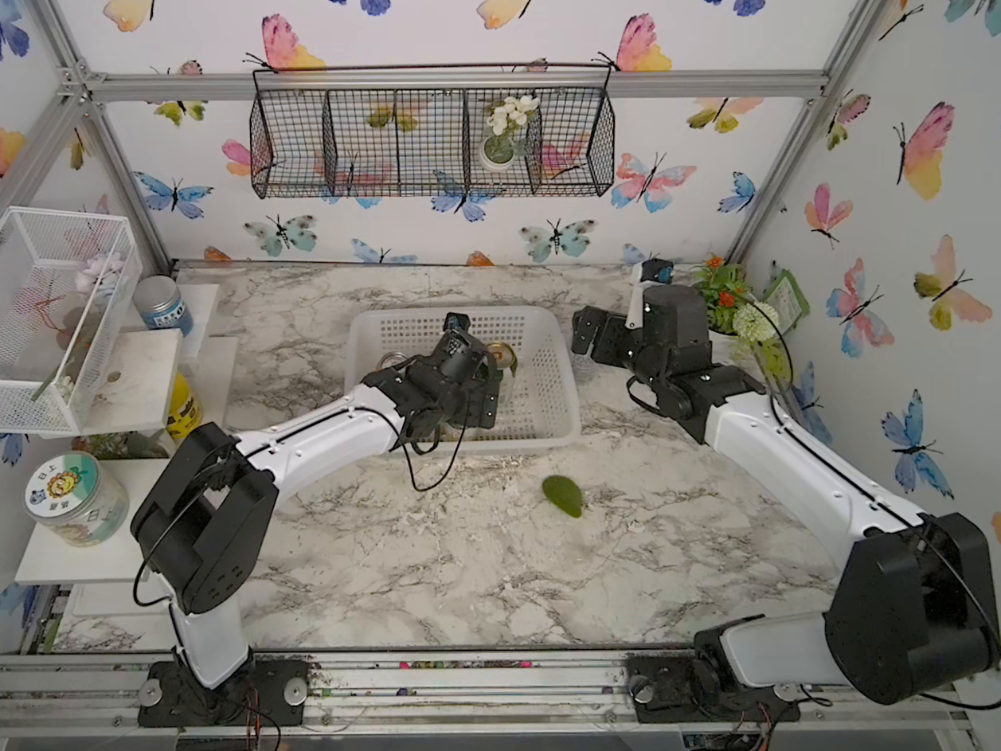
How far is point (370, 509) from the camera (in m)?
0.910
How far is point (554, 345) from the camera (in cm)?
98.8
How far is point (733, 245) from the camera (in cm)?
122.5
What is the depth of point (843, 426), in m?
1.007
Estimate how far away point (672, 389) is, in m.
0.633
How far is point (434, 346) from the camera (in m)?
0.698
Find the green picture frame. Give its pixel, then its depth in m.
(787, 295), 1.104 m
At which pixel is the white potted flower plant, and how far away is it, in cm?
(734, 317), 96.2 cm
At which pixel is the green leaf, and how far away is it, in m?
(566, 496), 0.911 m
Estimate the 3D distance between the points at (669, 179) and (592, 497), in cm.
59.7
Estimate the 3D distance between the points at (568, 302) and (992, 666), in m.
0.807
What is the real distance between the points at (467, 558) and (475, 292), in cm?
51.7
